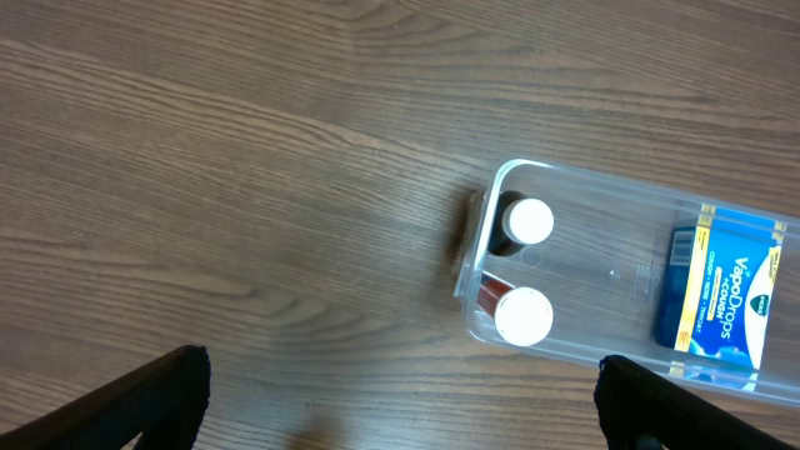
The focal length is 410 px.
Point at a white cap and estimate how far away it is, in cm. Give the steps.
Position in the image: (523, 313)
Edges: (495, 316), (553, 316)
Span in pixels = 553 - 495 = 58 px
Physical span ~ 3.5 cm
Depth = focal length * physical span / span in pixels = 410 * 3.5 / 58 = 24.7 cm
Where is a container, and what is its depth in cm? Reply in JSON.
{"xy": [595, 268], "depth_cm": 38.3}
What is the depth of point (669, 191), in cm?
38.8
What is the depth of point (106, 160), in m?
0.356
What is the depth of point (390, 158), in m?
0.372
